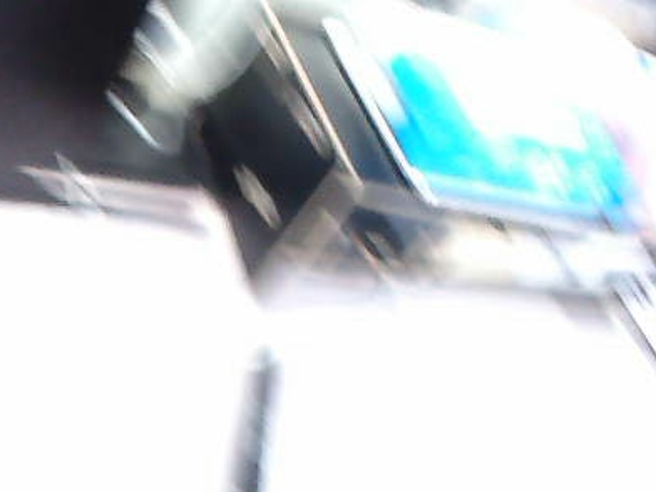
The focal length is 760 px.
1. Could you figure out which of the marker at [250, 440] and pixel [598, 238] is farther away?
Pixel [598, 238].
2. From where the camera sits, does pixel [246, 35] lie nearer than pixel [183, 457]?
No.
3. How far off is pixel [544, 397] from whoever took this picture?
Roughly 586mm.
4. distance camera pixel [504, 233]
Roughly 570mm.
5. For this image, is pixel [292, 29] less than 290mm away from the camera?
No.
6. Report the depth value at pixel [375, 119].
Roughly 481mm.
